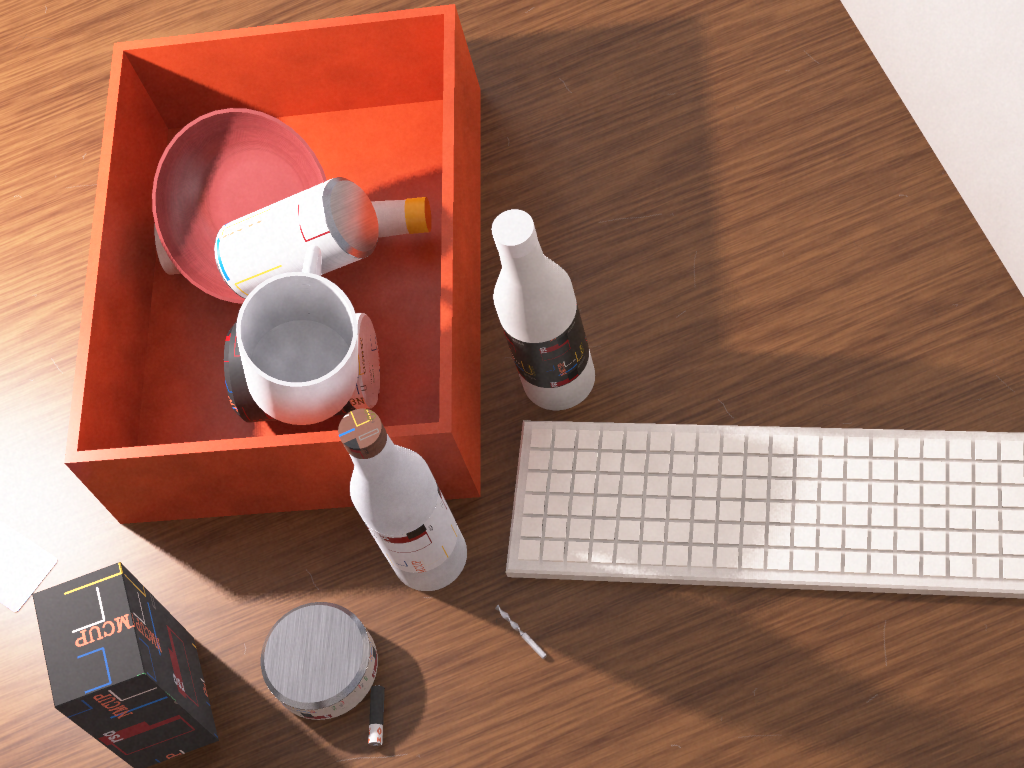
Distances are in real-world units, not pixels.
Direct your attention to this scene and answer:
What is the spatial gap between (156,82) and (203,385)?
28.2cm

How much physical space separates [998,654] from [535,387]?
1.328 feet

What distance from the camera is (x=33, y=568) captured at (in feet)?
4.78

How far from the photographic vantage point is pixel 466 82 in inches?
60.16

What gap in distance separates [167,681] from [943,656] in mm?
561

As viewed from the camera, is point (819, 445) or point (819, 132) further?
point (819, 132)

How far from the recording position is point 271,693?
1.38 meters

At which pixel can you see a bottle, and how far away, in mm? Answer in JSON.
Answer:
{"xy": [402, 505], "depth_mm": 1262}

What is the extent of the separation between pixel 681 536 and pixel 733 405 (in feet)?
0.41

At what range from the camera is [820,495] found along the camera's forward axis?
4.461ft

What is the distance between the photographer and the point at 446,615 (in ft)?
4.53

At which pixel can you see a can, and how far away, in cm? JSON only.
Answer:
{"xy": [294, 231], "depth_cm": 137.8}

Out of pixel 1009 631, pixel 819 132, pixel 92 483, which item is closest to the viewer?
pixel 1009 631

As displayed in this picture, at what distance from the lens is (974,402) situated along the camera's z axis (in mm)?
1389

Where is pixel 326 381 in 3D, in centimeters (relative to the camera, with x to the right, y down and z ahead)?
(-13.4, -0.2, 129.2)

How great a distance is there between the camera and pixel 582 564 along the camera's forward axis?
1.37 m

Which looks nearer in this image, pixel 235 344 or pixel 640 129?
pixel 235 344

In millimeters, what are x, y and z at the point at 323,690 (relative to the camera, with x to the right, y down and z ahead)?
(-141, 228, 1331)

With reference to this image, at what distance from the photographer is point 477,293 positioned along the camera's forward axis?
4.897 ft
